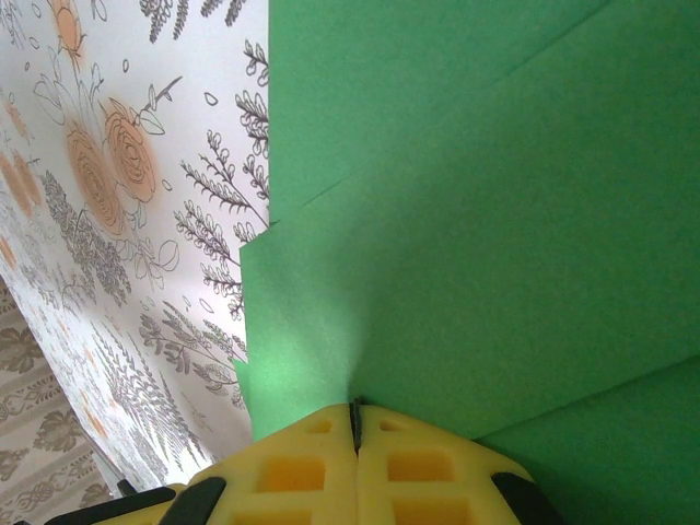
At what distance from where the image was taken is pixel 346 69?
0.206ft

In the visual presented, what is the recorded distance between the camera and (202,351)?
0.146 m

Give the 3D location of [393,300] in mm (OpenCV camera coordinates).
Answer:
(7, 7, 74)

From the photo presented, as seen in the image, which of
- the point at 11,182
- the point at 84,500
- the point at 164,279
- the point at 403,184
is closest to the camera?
the point at 403,184

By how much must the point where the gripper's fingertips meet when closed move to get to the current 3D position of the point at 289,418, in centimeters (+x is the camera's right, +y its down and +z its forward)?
(-1.9, 0.7, 2.3)

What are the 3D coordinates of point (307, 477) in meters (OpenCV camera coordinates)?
(-0.008, 0.036, 0.071)

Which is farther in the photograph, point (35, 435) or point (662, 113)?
point (35, 435)

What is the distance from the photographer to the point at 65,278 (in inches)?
10.21

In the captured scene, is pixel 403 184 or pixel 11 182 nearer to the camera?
pixel 403 184

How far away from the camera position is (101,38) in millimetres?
107

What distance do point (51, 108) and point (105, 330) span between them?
13.1 centimetres

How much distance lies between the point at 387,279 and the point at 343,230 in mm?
12

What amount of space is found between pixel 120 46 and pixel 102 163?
0.167ft

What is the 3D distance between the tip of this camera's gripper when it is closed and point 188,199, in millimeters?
69

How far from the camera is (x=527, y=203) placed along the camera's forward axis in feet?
0.177

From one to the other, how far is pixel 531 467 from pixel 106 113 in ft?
0.449

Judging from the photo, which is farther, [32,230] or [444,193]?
[32,230]

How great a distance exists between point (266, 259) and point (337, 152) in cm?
3.5

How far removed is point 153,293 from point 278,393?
0.234 ft

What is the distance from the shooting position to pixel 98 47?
0.358 feet

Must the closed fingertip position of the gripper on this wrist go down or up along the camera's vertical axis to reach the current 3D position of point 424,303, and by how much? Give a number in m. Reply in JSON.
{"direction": "up", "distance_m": 0.029}

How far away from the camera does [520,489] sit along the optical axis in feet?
0.191

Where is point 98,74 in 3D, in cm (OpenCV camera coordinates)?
(-7.0, -5.1, 11.6)

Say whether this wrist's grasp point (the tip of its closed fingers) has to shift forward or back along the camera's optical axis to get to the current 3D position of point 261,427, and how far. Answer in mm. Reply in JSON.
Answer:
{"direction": "forward", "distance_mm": 37}

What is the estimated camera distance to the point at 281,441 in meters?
0.073

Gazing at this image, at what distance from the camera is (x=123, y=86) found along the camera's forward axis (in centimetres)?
10.9

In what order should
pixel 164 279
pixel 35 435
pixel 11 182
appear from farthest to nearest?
pixel 35 435, pixel 11 182, pixel 164 279
